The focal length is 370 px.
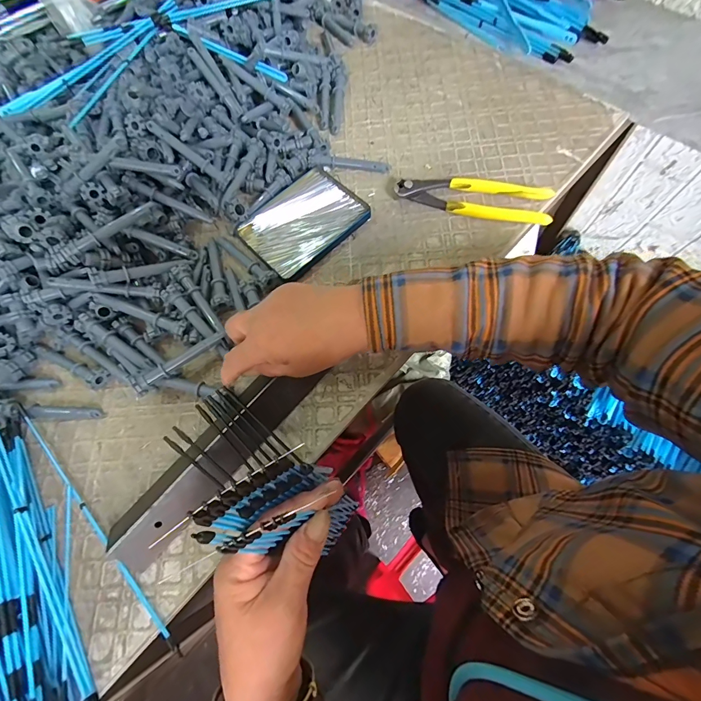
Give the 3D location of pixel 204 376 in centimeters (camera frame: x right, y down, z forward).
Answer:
(-14.6, 2.6, 37.0)

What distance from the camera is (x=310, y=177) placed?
0.436 metres

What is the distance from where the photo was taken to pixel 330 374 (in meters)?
0.358

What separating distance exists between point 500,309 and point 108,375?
0.365 metres

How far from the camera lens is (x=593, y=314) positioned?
24.7 cm

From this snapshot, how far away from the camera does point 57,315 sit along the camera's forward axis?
35.9 centimetres

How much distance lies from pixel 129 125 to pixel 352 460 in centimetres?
86.3

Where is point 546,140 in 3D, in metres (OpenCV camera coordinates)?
(0.230, -0.247, 0.434)

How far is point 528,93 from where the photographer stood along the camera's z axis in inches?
18.22

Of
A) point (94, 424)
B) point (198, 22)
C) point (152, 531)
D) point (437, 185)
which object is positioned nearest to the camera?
point (152, 531)

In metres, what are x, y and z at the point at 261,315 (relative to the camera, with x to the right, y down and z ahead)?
(-0.069, -0.027, 0.285)

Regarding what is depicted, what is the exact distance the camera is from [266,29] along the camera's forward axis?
48.3 centimetres

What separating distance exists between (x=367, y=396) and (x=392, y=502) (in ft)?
2.519

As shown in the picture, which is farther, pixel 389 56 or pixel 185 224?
pixel 389 56

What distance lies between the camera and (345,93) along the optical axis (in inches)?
18.83

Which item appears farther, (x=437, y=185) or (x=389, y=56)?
(x=389, y=56)

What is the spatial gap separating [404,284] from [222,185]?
10.37 inches

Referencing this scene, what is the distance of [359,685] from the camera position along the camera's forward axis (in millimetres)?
403

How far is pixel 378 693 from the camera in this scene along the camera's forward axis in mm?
398

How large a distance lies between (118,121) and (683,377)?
54.9cm

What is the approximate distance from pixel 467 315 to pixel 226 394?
0.696 feet

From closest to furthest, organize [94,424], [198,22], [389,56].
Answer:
[94,424]
[198,22]
[389,56]
